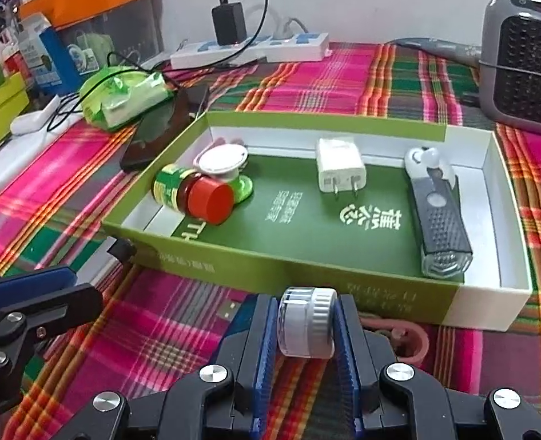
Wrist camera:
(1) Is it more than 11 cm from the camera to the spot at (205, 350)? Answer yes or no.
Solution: yes
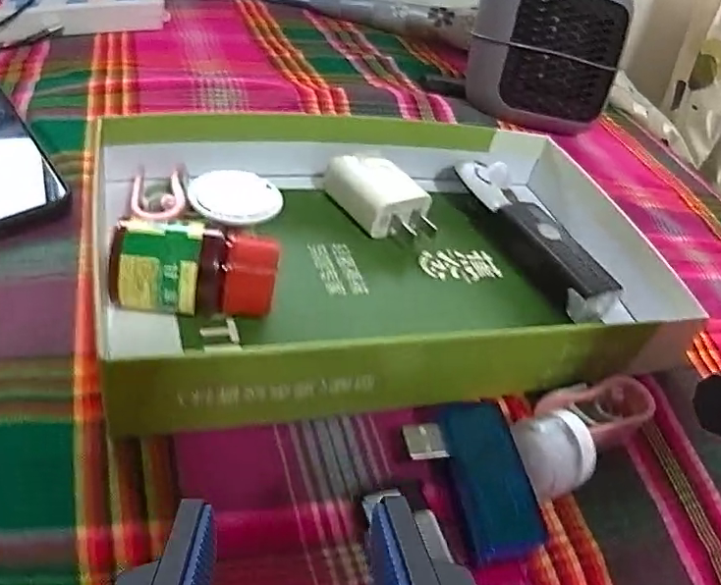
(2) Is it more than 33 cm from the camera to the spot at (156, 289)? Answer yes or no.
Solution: no
